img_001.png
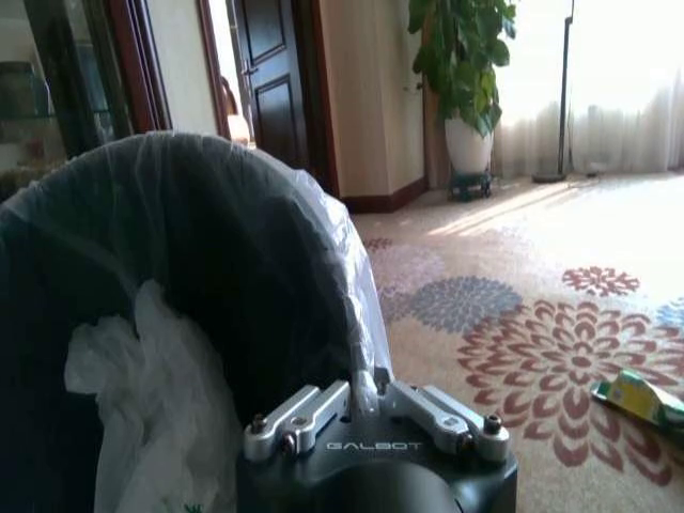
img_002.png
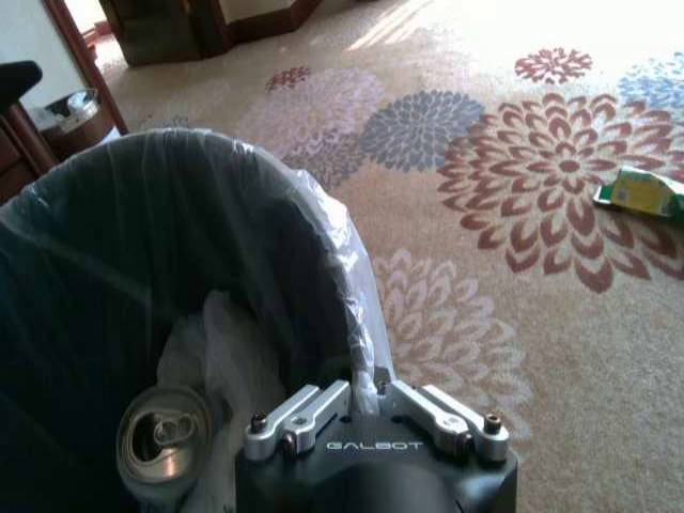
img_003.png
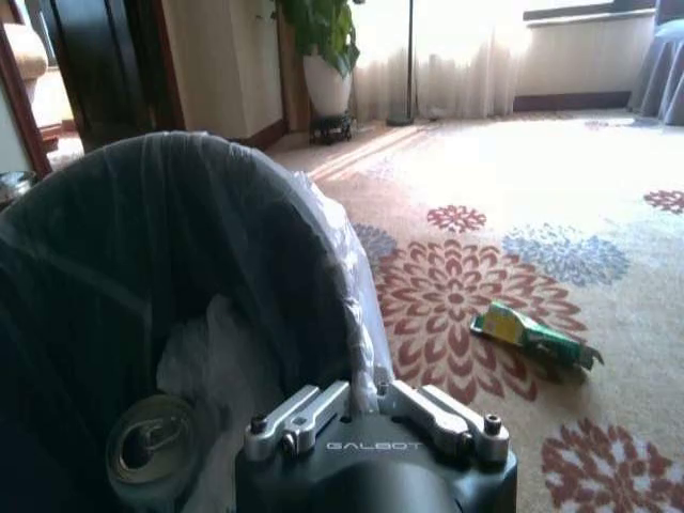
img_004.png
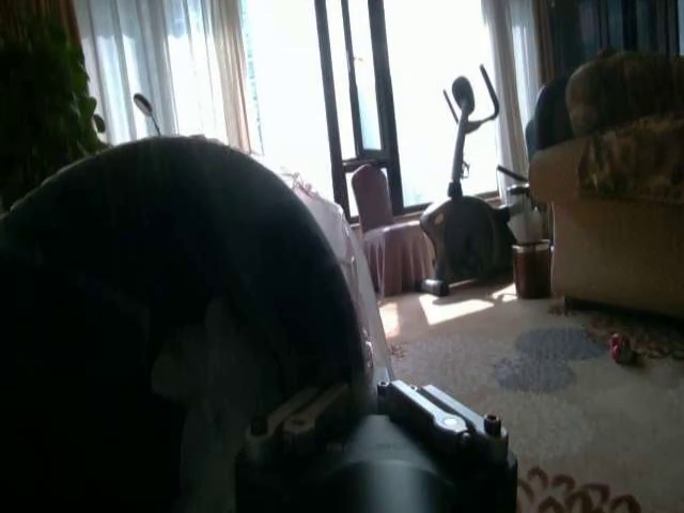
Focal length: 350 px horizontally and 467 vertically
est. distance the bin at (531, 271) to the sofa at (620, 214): 0.63m
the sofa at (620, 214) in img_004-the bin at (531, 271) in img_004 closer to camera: the sofa
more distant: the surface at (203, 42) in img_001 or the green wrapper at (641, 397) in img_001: the surface at (203, 42) in img_001
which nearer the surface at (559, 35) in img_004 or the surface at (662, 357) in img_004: the surface at (662, 357) in img_004
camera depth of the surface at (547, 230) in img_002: 0.69m
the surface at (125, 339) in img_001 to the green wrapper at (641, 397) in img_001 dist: 0.87m
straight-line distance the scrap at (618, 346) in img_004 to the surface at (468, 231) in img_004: 1.59m
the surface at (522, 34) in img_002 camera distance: 1.28m
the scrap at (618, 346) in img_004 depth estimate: 1.30m
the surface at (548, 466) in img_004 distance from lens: 0.85m
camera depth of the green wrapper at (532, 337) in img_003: 0.72m
